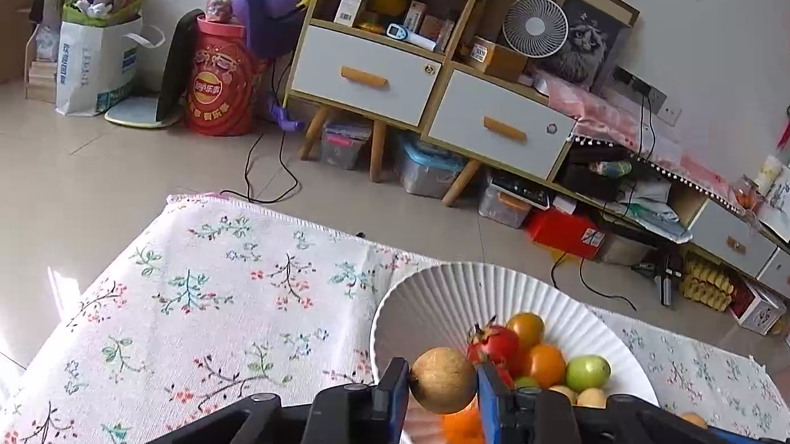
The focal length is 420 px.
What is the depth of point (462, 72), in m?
0.954
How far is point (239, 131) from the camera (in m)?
1.086
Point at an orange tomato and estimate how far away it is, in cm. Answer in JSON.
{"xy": [544, 364], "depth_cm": 27.1}
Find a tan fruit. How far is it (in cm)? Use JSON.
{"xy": [443, 377], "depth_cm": 13.8}
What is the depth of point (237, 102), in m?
1.030
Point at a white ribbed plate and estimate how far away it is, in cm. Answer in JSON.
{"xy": [433, 308], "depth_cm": 28.1}
